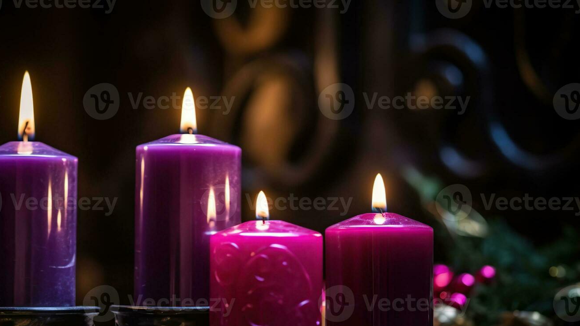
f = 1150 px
Estimate the camera's range to the pink pillar candle at (379, 293). I need it in millimeters.
=> roughly 785 mm
